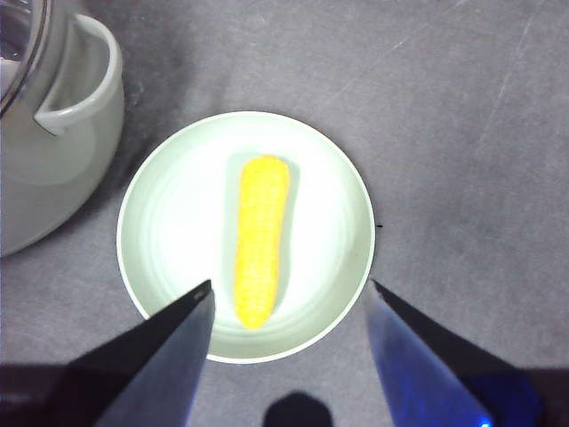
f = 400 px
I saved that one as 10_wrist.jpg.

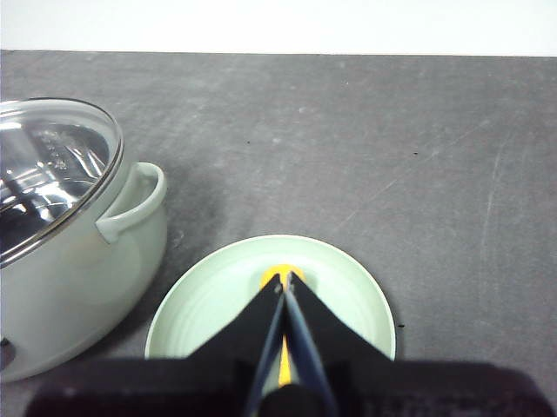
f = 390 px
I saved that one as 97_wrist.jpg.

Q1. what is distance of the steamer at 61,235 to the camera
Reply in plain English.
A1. From where the picture was taken, the steamer at 61,235 is about 27.2 centimetres away.

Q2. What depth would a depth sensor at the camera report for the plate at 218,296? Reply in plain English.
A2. The depth of the plate at 218,296 is 37.0 centimetres.

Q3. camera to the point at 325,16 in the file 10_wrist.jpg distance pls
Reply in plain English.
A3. In camera coordinates, the point at 325,16 in the file 10_wrist.jpg has a depth of 40.0 centimetres.

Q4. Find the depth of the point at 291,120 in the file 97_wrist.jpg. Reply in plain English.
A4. The distance between the camera and the point at 291,120 in the file 97_wrist.jpg comes out to 59.1 centimetres.

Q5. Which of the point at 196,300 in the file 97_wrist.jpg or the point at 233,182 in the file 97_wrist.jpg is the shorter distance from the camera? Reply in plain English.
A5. From the camera's viewpoint, the closer of the point at 196,300 in the file 97_wrist.jpg and the point at 233,182 in the file 97_wrist.jpg is the point at 196,300 in the file 97_wrist.jpg.

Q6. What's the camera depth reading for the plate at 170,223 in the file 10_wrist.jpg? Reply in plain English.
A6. The distance between the camera and the plate at 170,223 in the file 10_wrist.jpg comes out to 33.6 centimetres.

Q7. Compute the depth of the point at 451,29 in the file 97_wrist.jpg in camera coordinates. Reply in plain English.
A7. The point at 451,29 in the file 97_wrist.jpg lies at roughly 65.3 centimetres from the camera.

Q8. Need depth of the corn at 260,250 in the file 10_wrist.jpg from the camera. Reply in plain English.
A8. From the lens, the corn at 260,250 in the file 10_wrist.jpg is about 29.9 centimetres away.

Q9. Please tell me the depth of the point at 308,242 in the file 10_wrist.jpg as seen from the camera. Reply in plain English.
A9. Along the camera's viewing axis, the point at 308,242 in the file 10_wrist.jpg is 33.7 centimetres out.

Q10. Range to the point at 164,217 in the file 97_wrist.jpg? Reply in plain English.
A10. The point at 164,217 in the file 97_wrist.jpg has a depth from the camera of 39.2 centimetres.

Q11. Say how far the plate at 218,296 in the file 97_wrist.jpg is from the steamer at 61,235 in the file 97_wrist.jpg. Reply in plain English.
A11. Measured in 3D, the distance from the plate at 218,296 in the file 97_wrist.jpg to the steamer at 61,235 in the file 97_wrist.jpg is 14.9 centimetres.

